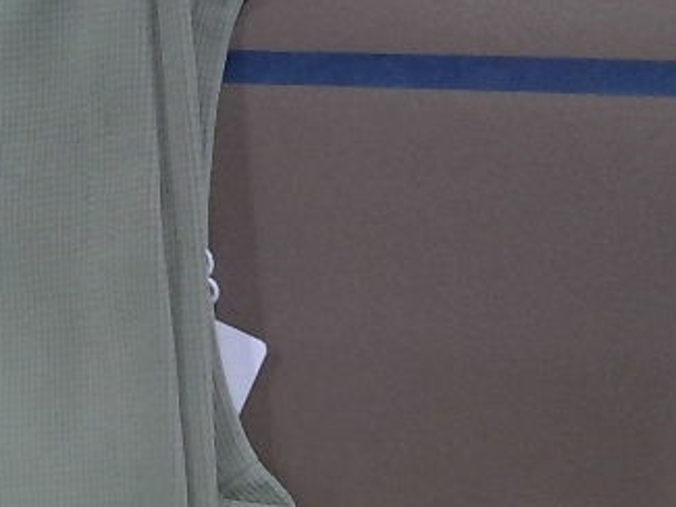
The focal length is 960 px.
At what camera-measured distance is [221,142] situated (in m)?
0.285

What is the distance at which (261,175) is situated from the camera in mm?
284

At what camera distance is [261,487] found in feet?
0.890

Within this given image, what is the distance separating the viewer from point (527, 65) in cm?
28.5

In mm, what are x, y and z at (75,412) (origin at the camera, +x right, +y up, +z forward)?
(-76, -46, 273)

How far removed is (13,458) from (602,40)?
0.208 m

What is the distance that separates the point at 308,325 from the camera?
28.0 centimetres

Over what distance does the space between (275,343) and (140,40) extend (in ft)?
0.319

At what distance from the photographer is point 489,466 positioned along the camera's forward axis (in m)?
0.274

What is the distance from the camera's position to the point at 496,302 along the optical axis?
0.279m

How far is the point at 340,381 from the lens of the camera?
27.8cm

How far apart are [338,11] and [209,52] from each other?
4.0 cm

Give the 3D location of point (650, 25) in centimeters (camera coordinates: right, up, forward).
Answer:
(8.8, 6.4, 28.6)

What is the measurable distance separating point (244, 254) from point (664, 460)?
0.132 meters

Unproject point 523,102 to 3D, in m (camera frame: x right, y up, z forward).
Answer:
(0.052, 0.043, 0.285)

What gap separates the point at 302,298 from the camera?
11.04 inches

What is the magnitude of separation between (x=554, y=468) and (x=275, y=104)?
0.132m
